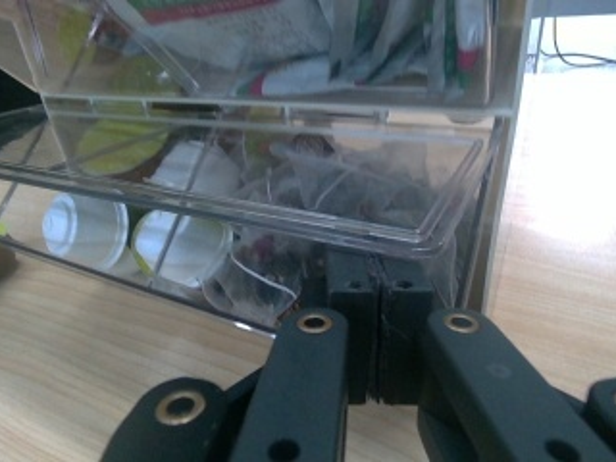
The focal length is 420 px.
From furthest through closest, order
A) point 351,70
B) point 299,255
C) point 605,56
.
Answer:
point 605,56 → point 299,255 → point 351,70

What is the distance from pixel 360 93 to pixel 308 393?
0.121m

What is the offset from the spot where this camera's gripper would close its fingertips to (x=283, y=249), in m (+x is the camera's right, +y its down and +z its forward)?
(-0.024, 0.001, 0.064)

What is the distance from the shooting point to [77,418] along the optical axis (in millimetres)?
233

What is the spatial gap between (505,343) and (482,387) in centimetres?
1.3

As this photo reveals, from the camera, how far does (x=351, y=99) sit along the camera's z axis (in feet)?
0.502

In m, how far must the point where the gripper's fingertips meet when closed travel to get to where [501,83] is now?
0.072

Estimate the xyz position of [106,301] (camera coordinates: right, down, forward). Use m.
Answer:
(-0.141, 0.049, 0.299)

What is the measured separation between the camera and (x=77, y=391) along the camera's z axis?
0.246 meters

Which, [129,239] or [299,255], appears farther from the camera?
[129,239]

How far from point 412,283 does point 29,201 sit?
258mm

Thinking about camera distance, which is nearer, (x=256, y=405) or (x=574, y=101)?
(x=256, y=405)

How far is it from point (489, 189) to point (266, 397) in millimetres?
111

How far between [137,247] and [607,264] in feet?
0.865

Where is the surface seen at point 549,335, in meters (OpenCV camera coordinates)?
(0.124, 0.054, 0.208)

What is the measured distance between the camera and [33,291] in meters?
0.324

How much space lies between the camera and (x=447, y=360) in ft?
0.204

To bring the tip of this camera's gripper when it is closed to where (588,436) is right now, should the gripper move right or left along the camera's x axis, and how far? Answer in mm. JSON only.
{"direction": "right", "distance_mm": 18}

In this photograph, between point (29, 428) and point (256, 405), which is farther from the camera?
point (29, 428)

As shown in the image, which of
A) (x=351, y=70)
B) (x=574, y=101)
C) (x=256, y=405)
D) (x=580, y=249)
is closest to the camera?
(x=256, y=405)

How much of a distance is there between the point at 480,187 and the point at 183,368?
19.2 centimetres

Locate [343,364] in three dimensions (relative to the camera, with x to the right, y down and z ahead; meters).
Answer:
(0.005, 0.020, 0.062)

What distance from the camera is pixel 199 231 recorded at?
0.220 m

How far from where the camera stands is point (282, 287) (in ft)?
0.563

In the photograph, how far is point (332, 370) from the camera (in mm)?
60

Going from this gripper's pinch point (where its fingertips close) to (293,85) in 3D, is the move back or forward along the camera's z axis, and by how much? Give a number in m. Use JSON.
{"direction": "forward", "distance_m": 0.051}

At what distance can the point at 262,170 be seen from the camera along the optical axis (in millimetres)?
213
